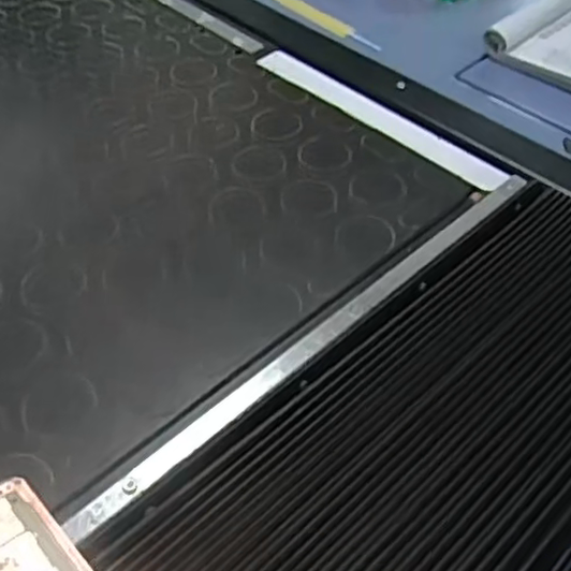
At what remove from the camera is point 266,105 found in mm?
570

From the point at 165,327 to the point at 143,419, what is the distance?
65 mm

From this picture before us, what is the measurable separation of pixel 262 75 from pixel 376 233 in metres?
0.216

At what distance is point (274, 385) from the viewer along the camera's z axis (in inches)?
15.14

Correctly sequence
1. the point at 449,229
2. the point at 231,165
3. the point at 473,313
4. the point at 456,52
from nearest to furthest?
the point at 473,313
the point at 449,229
the point at 231,165
the point at 456,52

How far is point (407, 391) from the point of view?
379 mm

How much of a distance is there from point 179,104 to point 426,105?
0.207m

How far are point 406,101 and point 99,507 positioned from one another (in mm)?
403

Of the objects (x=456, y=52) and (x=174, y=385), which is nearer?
(x=174, y=385)

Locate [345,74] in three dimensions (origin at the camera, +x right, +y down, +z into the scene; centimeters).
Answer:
(5.3, -18.7, 59.9)

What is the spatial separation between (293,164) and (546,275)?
0.204 metres

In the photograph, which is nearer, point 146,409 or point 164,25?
point 146,409

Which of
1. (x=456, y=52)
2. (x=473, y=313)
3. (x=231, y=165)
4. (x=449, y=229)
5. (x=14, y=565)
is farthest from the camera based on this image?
(x=456, y=52)

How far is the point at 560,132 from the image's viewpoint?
53.1 centimetres

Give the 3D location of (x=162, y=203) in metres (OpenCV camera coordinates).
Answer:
(-0.089, -0.059, 0.492)

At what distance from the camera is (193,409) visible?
37.8 centimetres

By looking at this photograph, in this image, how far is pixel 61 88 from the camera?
593 mm

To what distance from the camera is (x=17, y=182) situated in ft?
1.667

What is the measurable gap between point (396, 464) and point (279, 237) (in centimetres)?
18.6

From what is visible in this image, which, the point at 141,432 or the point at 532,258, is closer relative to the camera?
the point at 141,432

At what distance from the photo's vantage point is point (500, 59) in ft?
1.950

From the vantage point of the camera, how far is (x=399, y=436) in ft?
1.185

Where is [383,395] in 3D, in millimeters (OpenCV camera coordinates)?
(56, 62, 379)
